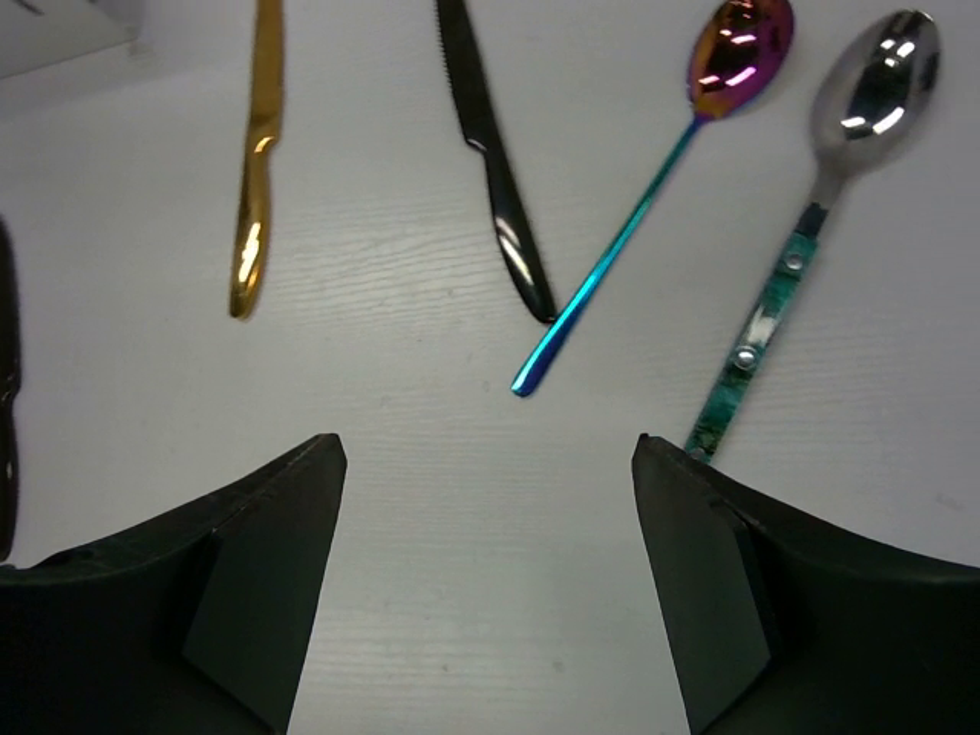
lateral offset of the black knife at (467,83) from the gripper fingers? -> Left by 1.0cm.
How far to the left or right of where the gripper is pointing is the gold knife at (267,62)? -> Left by 12.5cm.
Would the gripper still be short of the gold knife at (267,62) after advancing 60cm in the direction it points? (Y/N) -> N.
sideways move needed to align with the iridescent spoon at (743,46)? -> Right by 10.9cm.
